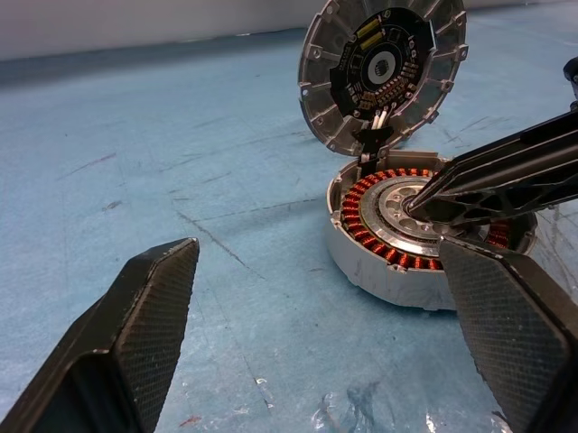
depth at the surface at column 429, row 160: 198 mm
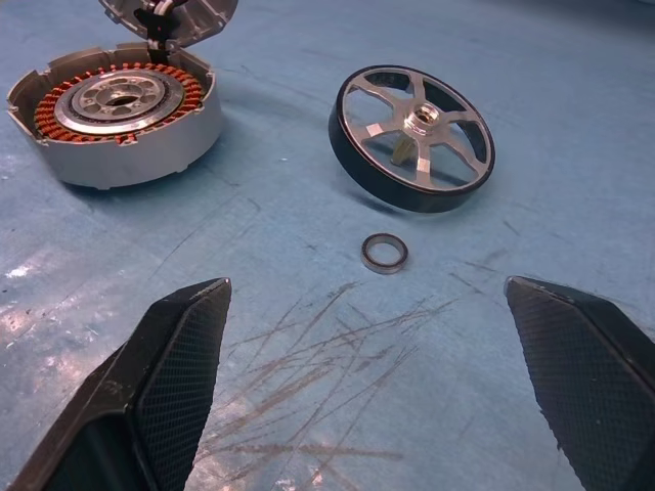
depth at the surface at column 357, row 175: 192 mm
